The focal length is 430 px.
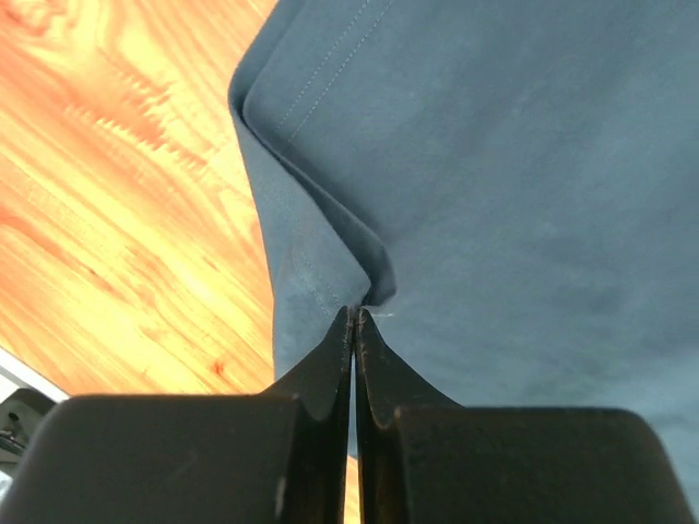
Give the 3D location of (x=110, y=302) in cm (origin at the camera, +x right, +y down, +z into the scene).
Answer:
(-12.2, 1.9, 21.0)

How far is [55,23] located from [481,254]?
0.608 ft

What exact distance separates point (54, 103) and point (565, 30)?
0.634ft

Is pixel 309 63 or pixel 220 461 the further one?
pixel 309 63

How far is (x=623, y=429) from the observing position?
0.105 ft

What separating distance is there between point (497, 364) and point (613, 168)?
9.8 centimetres

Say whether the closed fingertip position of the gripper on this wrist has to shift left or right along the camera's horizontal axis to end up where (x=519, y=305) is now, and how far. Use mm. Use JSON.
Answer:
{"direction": "right", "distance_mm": 72}

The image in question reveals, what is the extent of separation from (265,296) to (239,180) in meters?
0.055

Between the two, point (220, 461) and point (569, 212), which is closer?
point (220, 461)

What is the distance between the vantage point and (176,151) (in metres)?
0.172

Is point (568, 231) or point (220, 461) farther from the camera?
point (568, 231)

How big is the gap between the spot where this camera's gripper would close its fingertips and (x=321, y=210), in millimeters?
51

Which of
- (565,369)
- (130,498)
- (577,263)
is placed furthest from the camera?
(565,369)

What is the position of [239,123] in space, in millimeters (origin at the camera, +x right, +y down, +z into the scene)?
(-45, -54, 162)

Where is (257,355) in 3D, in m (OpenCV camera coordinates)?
(-0.050, 0.045, 0.214)

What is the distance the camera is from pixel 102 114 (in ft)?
0.555

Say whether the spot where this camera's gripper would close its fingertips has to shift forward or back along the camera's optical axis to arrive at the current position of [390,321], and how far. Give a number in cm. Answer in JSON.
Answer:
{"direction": "forward", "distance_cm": 4.6}

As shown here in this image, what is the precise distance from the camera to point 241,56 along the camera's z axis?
0.154m

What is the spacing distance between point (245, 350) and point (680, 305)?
0.197 m

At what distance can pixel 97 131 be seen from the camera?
0.172 meters

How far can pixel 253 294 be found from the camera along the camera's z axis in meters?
0.198

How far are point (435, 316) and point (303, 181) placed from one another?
0.083 metres

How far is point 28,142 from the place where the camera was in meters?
0.178

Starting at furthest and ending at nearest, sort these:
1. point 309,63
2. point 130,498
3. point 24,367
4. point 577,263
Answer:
point 24,367
point 577,263
point 309,63
point 130,498

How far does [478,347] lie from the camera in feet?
0.645

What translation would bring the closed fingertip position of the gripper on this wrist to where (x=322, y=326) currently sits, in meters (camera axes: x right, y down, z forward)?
(-0.014, 0.006, 0.036)

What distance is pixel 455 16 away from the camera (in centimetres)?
14.1
